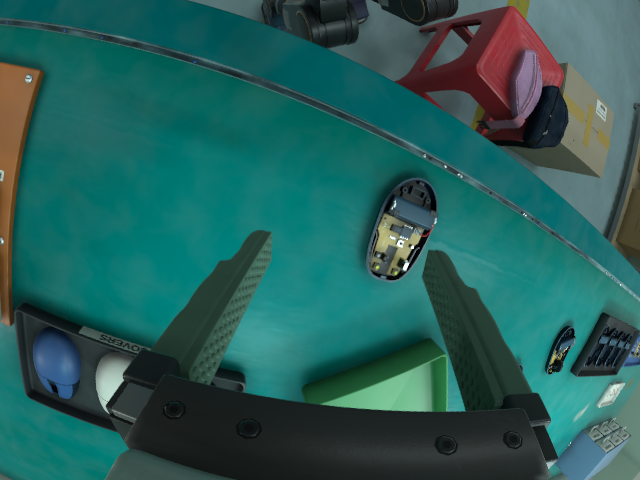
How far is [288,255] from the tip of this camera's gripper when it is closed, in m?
0.139

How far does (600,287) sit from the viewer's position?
0.463 m

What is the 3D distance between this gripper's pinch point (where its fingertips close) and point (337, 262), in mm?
146

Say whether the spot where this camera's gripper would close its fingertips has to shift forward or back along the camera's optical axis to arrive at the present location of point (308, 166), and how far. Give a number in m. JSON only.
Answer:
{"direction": "forward", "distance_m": 0.112}

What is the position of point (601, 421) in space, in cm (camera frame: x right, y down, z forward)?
(112.3, 72.4, 79.6)

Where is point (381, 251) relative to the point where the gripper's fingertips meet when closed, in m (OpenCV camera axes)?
(0.045, 0.003, 0.146)

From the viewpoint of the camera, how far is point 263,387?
0.338m

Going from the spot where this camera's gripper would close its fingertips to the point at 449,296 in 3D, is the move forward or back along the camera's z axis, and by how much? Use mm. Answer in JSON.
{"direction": "back", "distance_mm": 46}

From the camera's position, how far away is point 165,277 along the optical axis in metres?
0.278

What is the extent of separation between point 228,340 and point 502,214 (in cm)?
35.1

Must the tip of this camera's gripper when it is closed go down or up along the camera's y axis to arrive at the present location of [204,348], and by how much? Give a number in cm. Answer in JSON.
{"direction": "down", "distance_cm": 2.3}

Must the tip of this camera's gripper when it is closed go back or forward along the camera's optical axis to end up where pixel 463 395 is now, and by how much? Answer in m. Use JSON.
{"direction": "back", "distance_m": 0.077}

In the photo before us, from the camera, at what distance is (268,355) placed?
1.070ft

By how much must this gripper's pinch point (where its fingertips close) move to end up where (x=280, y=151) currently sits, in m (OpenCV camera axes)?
(-0.049, -0.084, 0.103)

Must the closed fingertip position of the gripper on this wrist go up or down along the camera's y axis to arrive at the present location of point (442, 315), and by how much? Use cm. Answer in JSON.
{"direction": "down", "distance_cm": 2.4}

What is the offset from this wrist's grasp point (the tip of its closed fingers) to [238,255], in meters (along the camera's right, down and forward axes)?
(-0.050, -0.001, -0.030)

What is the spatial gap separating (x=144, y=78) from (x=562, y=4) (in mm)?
2069

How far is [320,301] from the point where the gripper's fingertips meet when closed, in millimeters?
163

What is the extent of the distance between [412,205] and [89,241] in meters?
0.307

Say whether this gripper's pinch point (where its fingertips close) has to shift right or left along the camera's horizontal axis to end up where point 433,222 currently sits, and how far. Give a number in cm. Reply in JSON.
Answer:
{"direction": "right", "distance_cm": 9.6}
